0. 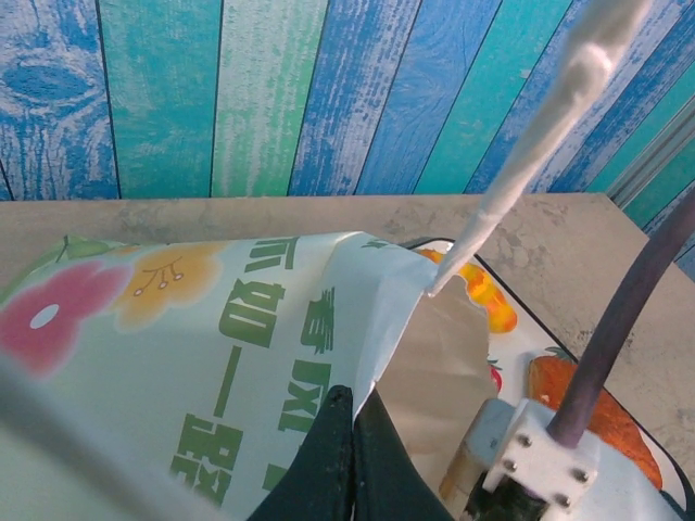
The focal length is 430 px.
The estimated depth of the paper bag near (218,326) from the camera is 17.6 centimeters.
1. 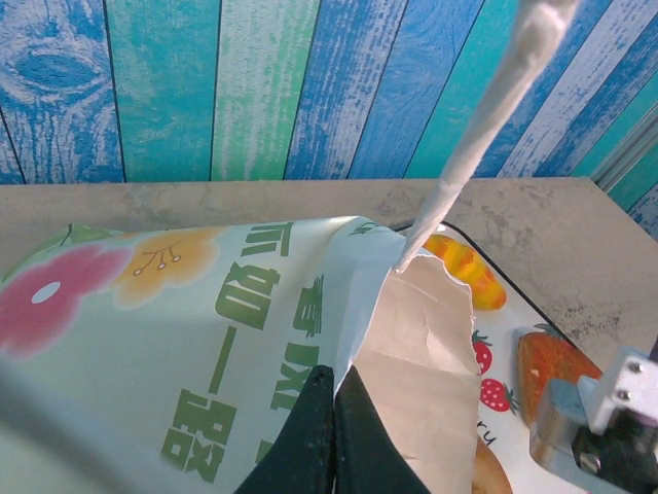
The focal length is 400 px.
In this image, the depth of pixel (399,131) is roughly 54.4 centimeters.
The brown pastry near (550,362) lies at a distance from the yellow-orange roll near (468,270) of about 11.9 centimeters.
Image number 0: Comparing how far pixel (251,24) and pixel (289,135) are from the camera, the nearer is pixel (251,24).
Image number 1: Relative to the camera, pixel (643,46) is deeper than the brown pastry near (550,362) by 19.1 centimeters.
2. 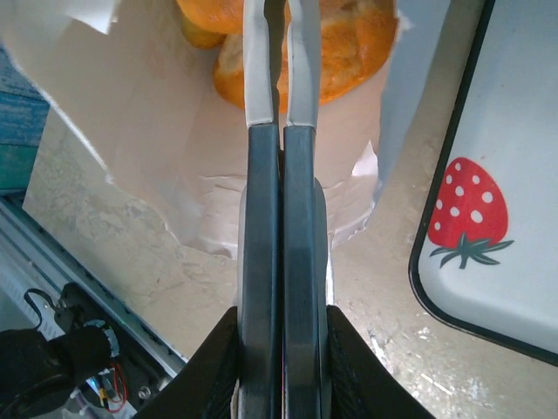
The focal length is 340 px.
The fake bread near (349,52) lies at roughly 25.1 centimeters from the camera.
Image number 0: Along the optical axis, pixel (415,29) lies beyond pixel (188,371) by 26.3 centimeters.
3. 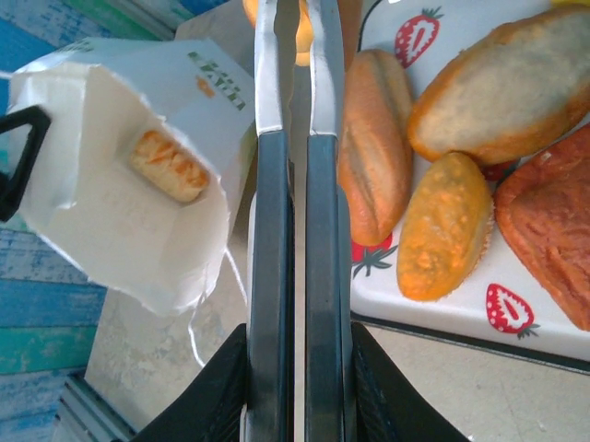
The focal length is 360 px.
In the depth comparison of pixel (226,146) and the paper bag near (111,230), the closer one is pixel (226,146).
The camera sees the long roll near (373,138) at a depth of 32.0 centimeters.
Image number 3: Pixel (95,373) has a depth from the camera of 63.0 centimeters.
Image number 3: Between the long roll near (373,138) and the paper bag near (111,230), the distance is 29.7 centimeters.
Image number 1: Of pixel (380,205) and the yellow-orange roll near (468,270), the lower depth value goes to the yellow-orange roll near (468,270).
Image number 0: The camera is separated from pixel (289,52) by 41.2 centimeters.
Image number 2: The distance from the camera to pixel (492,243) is 26.1 centimeters.
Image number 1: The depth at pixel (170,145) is 44.8 centimeters.
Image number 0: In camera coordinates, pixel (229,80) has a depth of 41.2 centimeters.
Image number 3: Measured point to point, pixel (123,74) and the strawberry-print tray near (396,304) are 28.5 centimeters apart.
